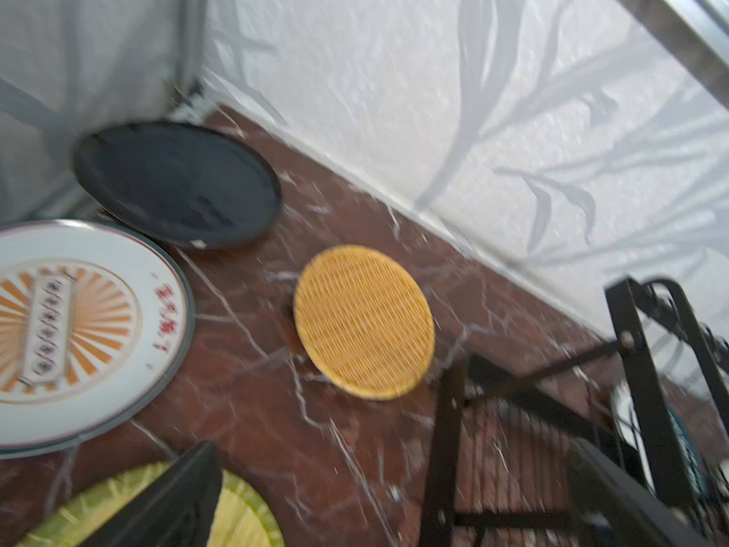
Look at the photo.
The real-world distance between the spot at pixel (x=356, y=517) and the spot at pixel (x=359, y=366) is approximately 128 mm.
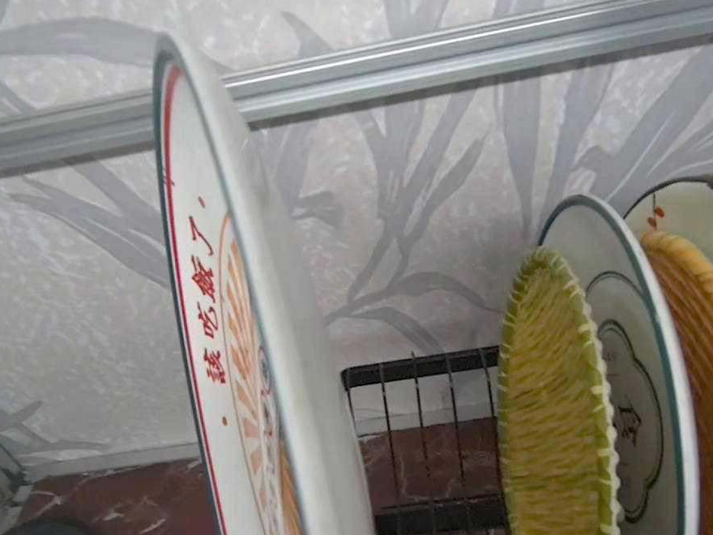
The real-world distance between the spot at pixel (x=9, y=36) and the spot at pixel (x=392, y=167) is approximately 317 mm.
